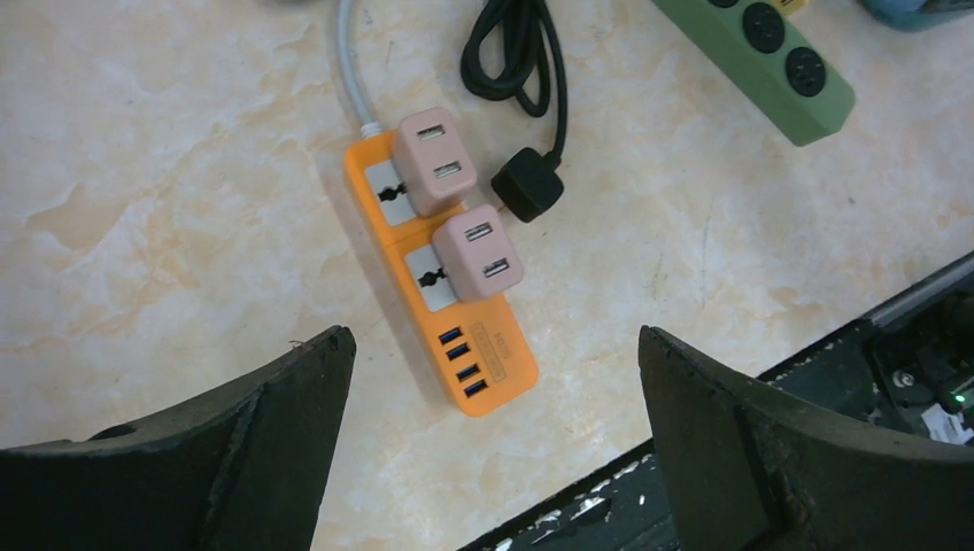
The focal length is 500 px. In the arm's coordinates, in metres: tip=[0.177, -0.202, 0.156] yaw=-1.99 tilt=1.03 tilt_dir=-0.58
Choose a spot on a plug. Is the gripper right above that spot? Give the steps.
Plug: at (471, 243)
Spot straight below the gripper: (435, 342)
Error right in the picture ≈ 0.008 m
Error up in the picture ≈ 0.044 m
Picture right, in the arm's axes = (cos(yaw), sin(yaw)) = (cos(-1.99), sin(-1.99)) = (-0.407, -0.913)
Picture up, in the arm's axes = (-sin(yaw), cos(yaw)) = (0.913, -0.407)
Move = error right × picture right + error up × picture up = 0.008 × (-0.407, -0.913) + 0.044 × (0.913, -0.407) = (0.037, -0.025) m
New position = tip + move = (0.177, -0.202) + (0.037, -0.025) = (0.214, -0.227) m
Length of the move = √(0.037² + (-0.025)²) = 0.045 m
Lined up (within 0.02 m)? 0.045 ≥ 0.02, so no
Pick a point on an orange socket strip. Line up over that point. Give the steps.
Orange socket strip: at (471, 338)
Spot straight below the gripper: (435, 342)
Error right in the picture ≈ 0.019 m
Error up in the picture ≈ 0.003 m
Picture right, in the arm's axes = (cos(yaw), sin(yaw)) = (cos(-1.99), sin(-1.99)) = (-0.407, -0.913)
Picture up, in the arm's axes = (-sin(yaw), cos(yaw)) = (0.913, -0.407)
Move = error right × picture right + error up × picture up = 0.019 × (-0.407, -0.913) + 0.003 × (0.913, -0.407) = (-0.005, -0.019) m
New position = tip + move = (0.177, -0.202) + (-0.005, -0.019) = (0.172, -0.221) m
Length of the move = √((-0.005)² + (-0.019)²) = 0.01965 m
Already lined up (within 0.02 m)? 0.01965 < 0.02, so yes
